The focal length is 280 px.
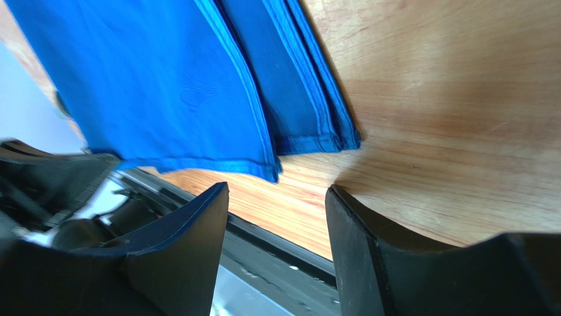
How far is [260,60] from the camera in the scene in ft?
0.40

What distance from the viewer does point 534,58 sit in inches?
2.68

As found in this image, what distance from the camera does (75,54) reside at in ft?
0.75

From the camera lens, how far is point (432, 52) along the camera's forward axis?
0.08m

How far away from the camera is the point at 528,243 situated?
33mm

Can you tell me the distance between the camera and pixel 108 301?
5.2 cm

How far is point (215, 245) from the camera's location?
0.12 meters

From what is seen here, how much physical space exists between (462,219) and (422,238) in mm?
45

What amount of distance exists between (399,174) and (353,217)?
0.03 m

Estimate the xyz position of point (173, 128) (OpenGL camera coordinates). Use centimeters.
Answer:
(-7.9, 2.2, -21.6)

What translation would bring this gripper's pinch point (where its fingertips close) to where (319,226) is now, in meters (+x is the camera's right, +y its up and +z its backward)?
(0.028, -0.028, -0.034)

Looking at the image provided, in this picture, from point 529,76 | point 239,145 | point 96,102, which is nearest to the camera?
point 529,76

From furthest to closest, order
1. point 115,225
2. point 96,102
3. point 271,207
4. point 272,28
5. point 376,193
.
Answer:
point 115,225 → point 96,102 → point 271,207 → point 376,193 → point 272,28

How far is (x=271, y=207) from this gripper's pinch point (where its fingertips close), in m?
0.07

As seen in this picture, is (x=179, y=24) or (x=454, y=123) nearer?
(x=454, y=123)

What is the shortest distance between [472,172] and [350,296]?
60 mm

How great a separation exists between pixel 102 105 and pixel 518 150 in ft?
0.95

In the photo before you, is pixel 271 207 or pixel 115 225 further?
pixel 115 225

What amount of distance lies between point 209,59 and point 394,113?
0.306ft

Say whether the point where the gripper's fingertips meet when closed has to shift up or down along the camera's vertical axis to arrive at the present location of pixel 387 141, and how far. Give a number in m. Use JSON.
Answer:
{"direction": "up", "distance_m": 0.023}

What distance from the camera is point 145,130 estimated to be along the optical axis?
247 millimetres

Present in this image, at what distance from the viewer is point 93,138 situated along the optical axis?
0.28m

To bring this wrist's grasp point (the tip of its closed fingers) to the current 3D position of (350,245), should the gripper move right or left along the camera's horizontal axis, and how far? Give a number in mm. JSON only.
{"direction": "right", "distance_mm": 26}

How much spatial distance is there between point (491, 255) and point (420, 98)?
2.58 inches

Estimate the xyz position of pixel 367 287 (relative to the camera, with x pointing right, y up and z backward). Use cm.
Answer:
(2.5, -3.7, -7.9)

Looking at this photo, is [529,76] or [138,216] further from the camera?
[138,216]

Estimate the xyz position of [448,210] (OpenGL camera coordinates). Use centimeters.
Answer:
(6.8, -2.1, -11.2)
